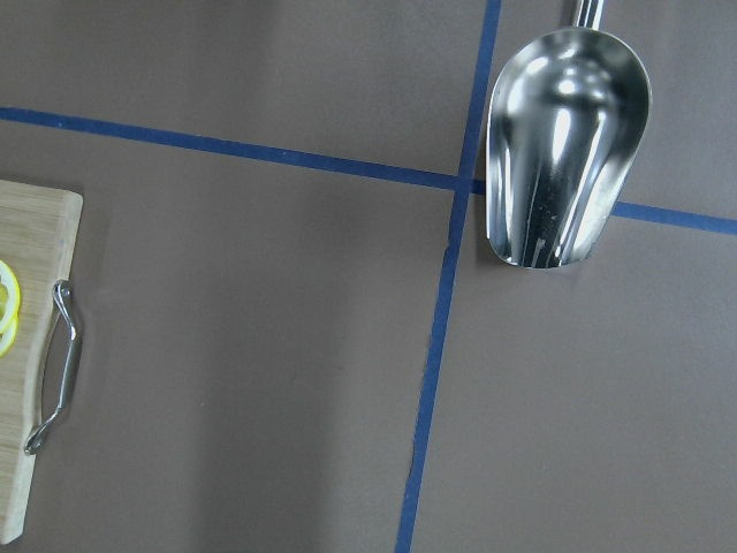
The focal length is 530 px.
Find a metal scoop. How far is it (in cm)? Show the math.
Pixel: (563, 143)
Endpoints: (489, 109), (633, 159)
Size in pixels = sqrt((633 - 489)^2 + (159 - 109)^2) = 152 px
Actual size: about 9.5 cm
Depth = focal length * actual size / size in pixels = 530 * 9.5 / 152 = 33.1 cm
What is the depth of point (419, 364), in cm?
36.2
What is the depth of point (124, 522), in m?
0.363
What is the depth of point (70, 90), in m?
0.376
